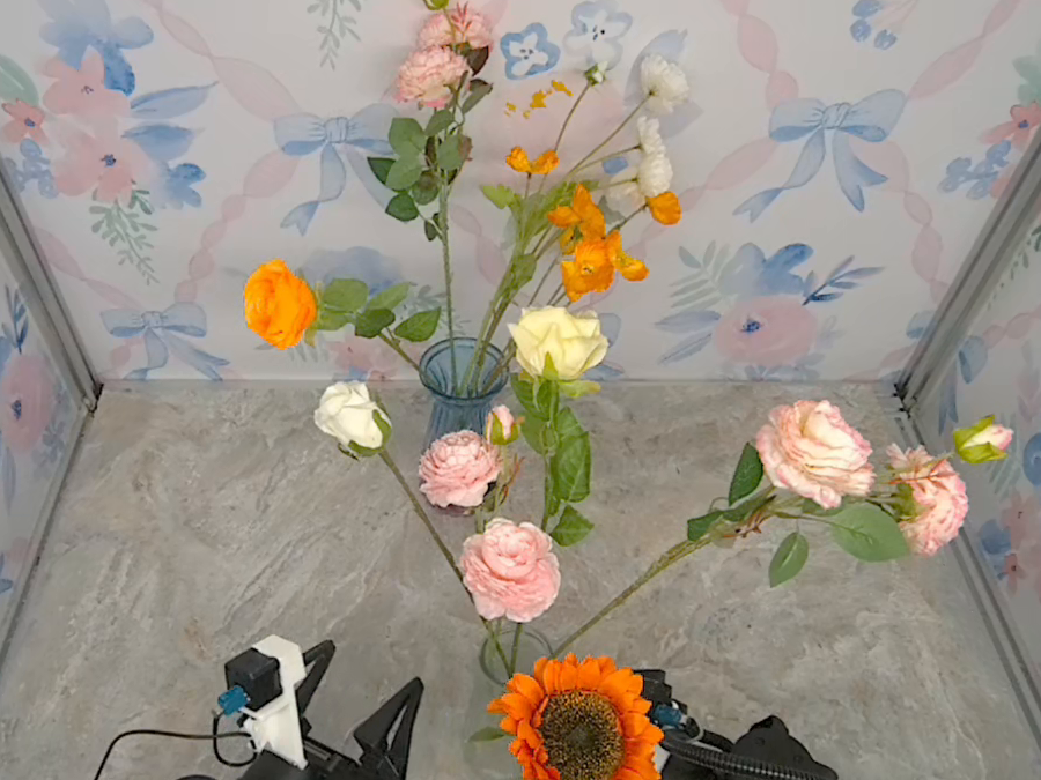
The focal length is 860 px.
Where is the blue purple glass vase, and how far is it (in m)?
(460, 376), 0.992 m
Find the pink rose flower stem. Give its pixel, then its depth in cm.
(422, 149), 88.0 cm
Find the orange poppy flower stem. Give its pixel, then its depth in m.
(593, 255), 0.834 m
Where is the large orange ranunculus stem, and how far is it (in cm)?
(282, 305), 71.9 cm
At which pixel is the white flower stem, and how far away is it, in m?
(634, 151), 0.885 m
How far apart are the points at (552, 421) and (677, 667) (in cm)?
41.4
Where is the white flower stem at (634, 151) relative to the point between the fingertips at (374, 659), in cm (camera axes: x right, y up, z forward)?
25.0, 48.1, 18.6
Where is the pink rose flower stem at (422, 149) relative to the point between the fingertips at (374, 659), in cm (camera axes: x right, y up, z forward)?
3.3, 48.1, 18.1
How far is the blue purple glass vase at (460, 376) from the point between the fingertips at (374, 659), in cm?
40.1
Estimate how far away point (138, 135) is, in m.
0.976
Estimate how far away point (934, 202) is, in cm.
104.7
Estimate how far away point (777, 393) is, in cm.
123.5
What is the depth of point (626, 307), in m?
1.177
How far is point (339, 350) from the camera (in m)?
1.223
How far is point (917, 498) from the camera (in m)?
0.584
